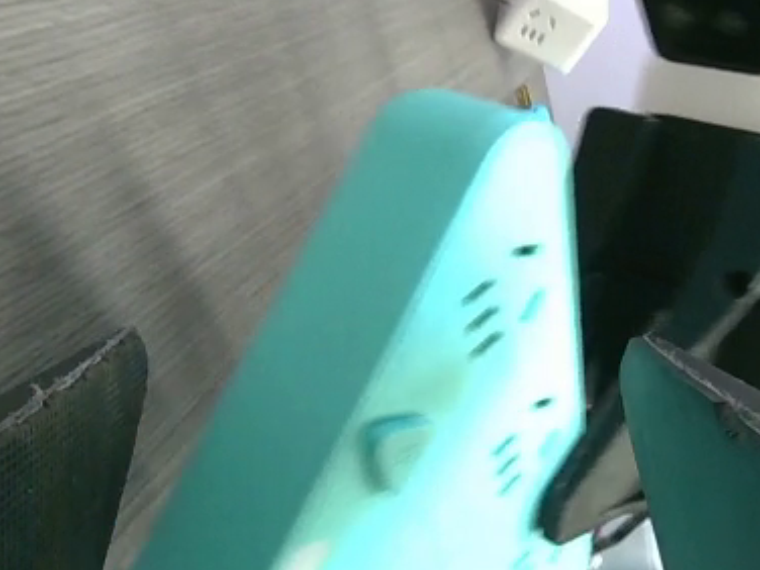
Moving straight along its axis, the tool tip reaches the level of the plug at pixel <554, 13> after 0.37 m.
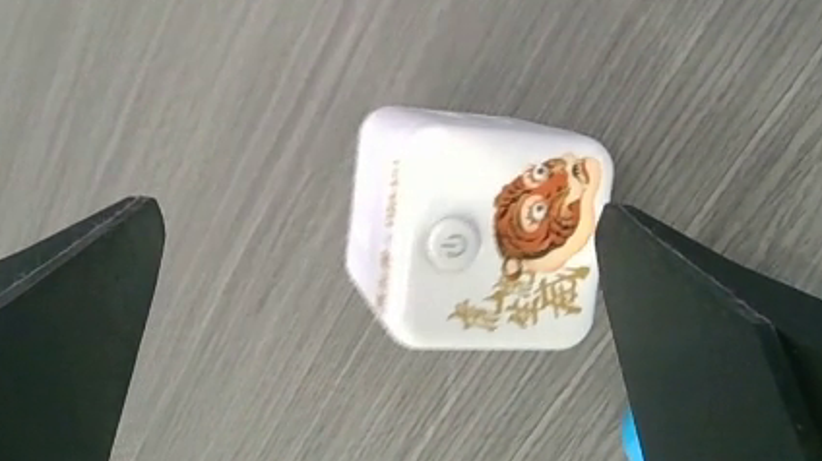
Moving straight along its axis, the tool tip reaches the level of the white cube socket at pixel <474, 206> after 0.02 m.
